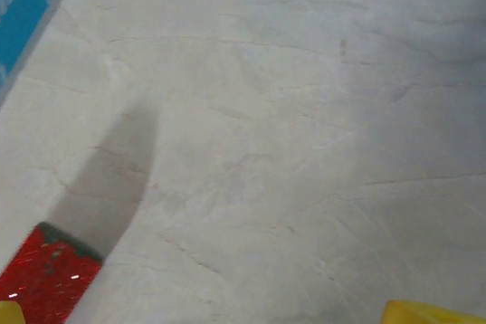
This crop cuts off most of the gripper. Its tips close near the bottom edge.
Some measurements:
required lateral move for the red glittery cylinder near (48,288): left
axial distance tip to the red glittery cylinder near (48,288): 0.058 metres
